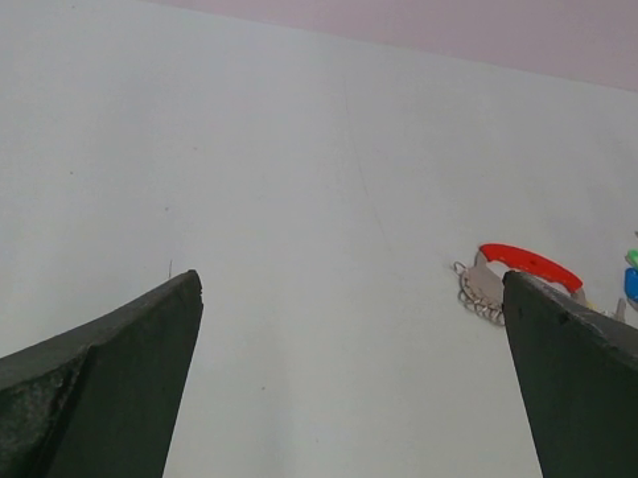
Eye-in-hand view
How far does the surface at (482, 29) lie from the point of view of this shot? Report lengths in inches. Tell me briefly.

27.6 inches, roughly.

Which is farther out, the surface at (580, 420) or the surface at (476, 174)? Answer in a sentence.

The surface at (476, 174) is the farther one.

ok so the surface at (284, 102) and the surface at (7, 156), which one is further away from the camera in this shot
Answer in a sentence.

The farther one is the surface at (284, 102).

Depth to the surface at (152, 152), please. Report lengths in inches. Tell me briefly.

19.9 inches, roughly.

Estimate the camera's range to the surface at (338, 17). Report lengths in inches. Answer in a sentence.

It's about 26.6 inches away.

